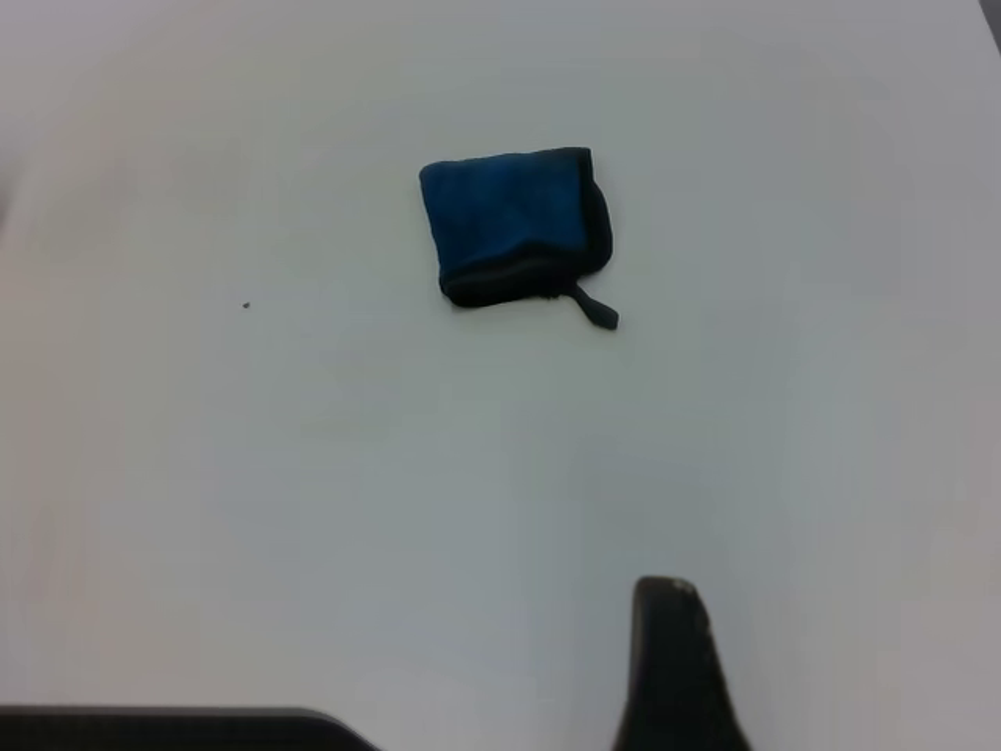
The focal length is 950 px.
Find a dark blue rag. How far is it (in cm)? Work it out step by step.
Position in the image: (520, 219)
Edges: (438, 253), (611, 235)
Apparent size = sqrt((611 - 438)^2 + (253 - 235)^2) = 174 px
True size ≈ 10.7 cm
Distance = focal length * true size / apparent size = 950 * 10.7 / 174 = 58.4 cm
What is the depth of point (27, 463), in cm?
53.5
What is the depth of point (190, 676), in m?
0.468
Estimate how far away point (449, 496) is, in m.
0.510
